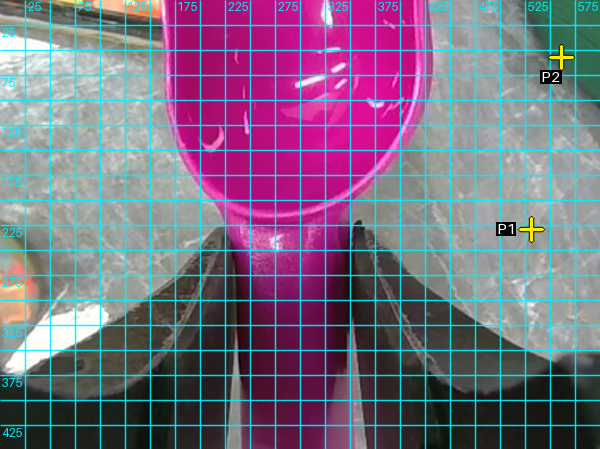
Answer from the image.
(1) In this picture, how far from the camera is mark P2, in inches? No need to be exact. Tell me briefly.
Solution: 13 inches, roughly.
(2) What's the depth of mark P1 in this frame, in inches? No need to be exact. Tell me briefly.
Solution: Close to 15 inches.
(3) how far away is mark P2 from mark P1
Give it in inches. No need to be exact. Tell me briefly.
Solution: Roughly 4 inches.
